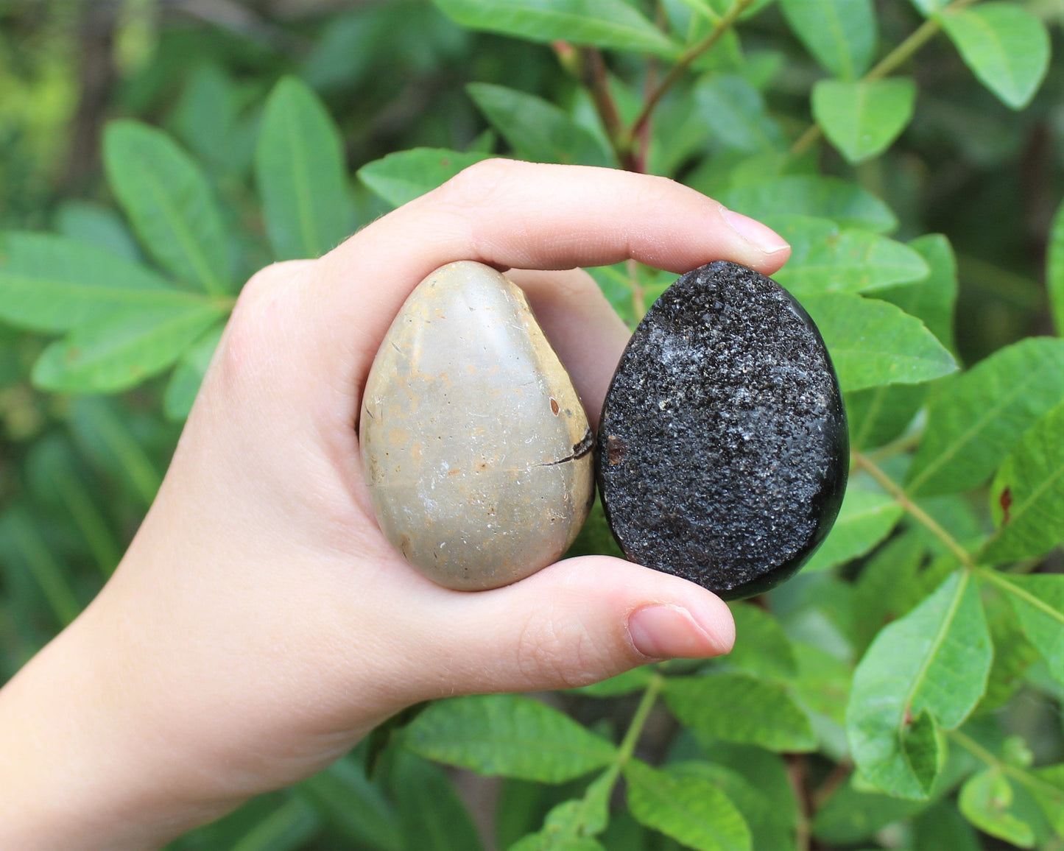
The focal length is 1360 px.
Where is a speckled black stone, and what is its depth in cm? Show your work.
Pixel: (724, 434)
Opposite edges: (720, 594), (730, 265)
Span in the image = sqrt((730 - 720)^2 + (594 - 265)^2) = 329 px
Real span: about 5.1 cm
Distance = focal length * real span / span in the image = 1360 * 5.1 / 329 = 21.1 cm
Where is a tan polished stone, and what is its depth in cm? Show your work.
Pixel: (473, 433)
Opposite edges: (451, 264), (496, 586)
Span in the image = sqrt((496 - 451)^2 + (586 - 264)^2) = 325 px
Real span: about 5.1 cm
Distance = focal length * real span / span in the image = 1360 * 5.1 / 325 = 21.3 cm
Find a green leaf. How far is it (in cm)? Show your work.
Pixel: (918, 687)
Opposite edges: (874, 783), (970, 576)
Span in the image = sqrt((970 - 874)^2 + (783 - 576)^2) = 228 px
Real span: about 3.7 cm
Distance = focal length * real span / span in the image = 1360 * 3.7 / 228 = 22.1 cm
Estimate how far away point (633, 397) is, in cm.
21.6
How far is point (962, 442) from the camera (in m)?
0.243
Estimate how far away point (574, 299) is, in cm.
24.1
